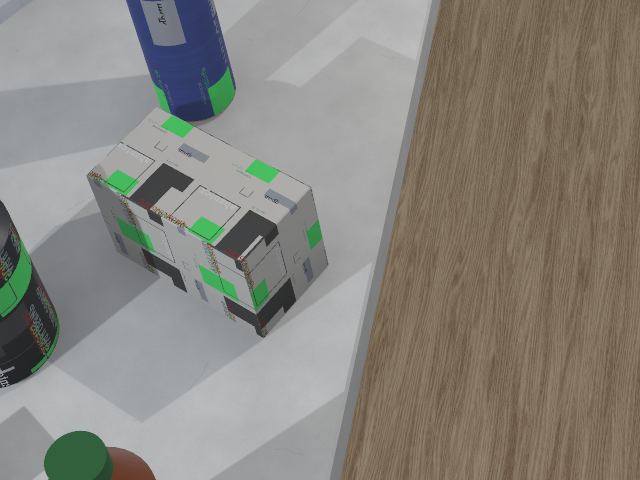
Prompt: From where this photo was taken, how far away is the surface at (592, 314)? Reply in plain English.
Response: 1.950m.

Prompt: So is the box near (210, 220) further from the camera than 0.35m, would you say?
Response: yes

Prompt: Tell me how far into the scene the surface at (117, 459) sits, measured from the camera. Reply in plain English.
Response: Roughly 0.727m from the viewpoint.

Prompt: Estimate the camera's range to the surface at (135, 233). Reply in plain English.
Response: 0.908m.

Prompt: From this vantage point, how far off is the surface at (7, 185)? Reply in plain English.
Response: Somewhere near 1.000m.

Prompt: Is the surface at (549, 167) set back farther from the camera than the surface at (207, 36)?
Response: yes

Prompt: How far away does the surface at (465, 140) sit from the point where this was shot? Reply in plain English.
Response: I'd say 2.157m.

